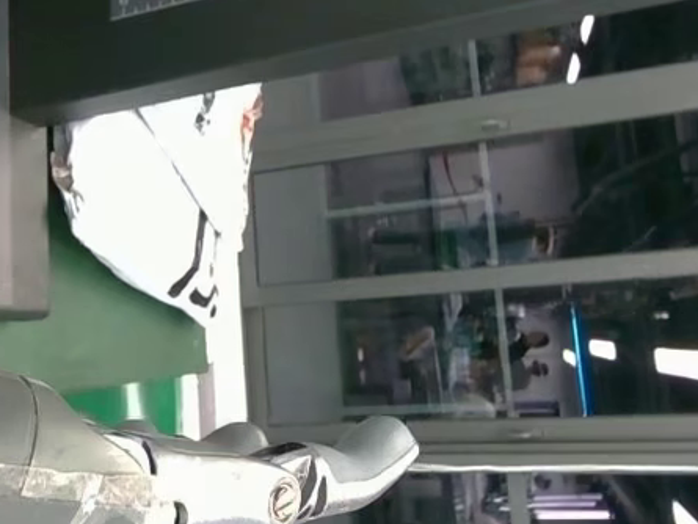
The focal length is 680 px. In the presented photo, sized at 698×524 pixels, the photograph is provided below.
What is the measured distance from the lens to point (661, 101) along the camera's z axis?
7.951ft

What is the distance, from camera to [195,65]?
1.450 feet

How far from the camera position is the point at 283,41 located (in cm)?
42.9

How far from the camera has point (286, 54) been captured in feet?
1.405

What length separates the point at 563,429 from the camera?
2.431m

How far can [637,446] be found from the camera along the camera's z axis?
93.20 inches

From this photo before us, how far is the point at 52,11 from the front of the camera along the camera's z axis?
468 millimetres

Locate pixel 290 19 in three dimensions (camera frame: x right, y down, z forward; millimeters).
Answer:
(-38, -155, 429)

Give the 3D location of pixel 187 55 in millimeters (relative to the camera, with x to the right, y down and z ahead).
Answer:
(-109, -139, 443)

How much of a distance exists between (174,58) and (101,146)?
0.138 metres

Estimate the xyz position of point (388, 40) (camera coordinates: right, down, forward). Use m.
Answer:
(0.023, -0.137, 0.423)

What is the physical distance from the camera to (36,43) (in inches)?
18.49

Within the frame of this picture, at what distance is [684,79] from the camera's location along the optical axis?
7.889 feet
